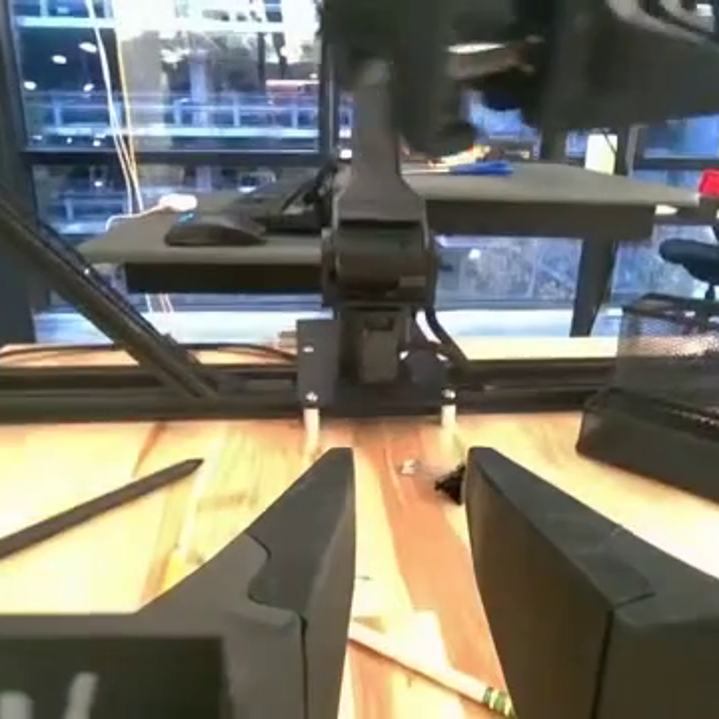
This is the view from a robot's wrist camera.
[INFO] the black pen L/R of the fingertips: left
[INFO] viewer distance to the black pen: 369 mm
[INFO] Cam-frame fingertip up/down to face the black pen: down
